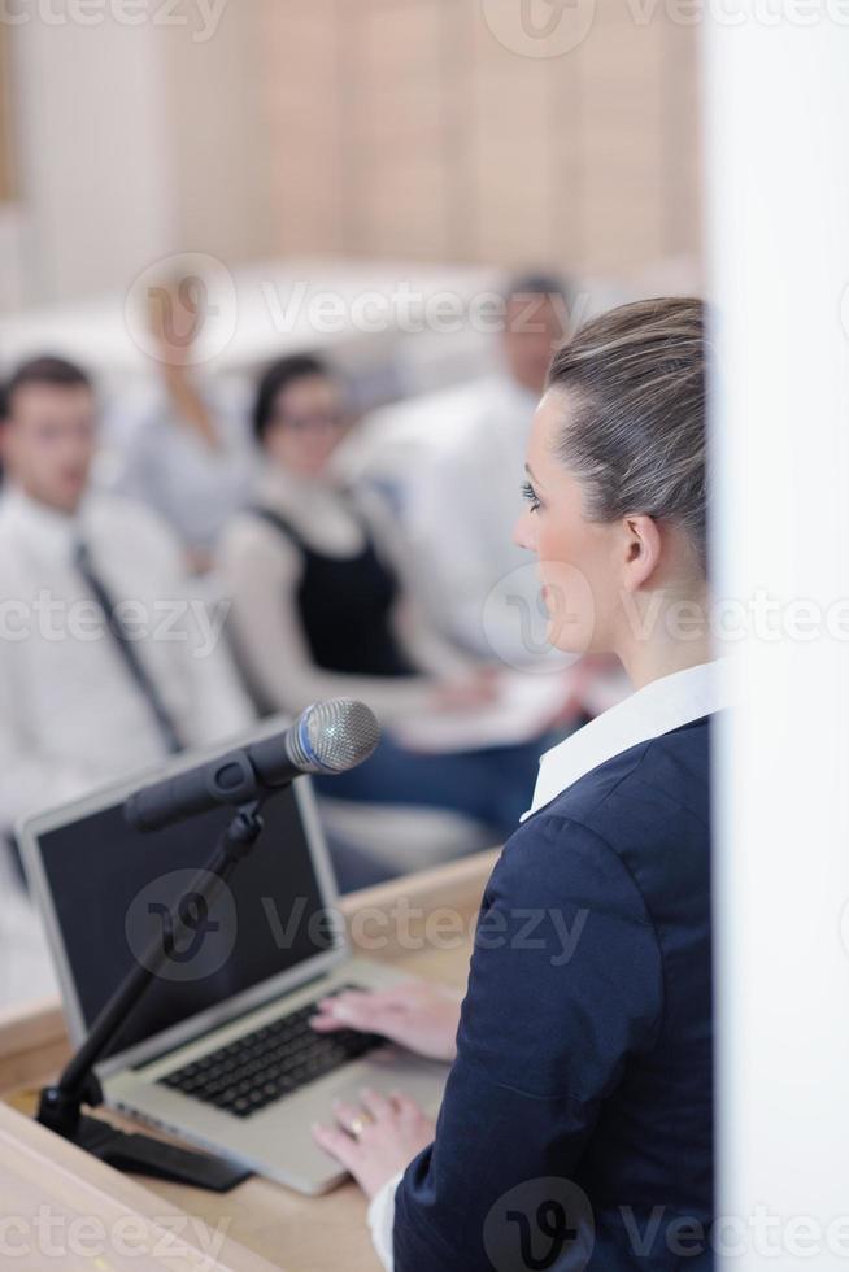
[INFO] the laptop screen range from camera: 2.1 m
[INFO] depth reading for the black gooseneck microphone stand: 1.9 m
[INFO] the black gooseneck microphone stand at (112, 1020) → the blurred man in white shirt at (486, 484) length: 2.4 m
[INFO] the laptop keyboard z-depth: 2.1 m
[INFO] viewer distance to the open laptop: 2.1 m
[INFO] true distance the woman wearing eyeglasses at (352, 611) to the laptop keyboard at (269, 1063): 1.7 m
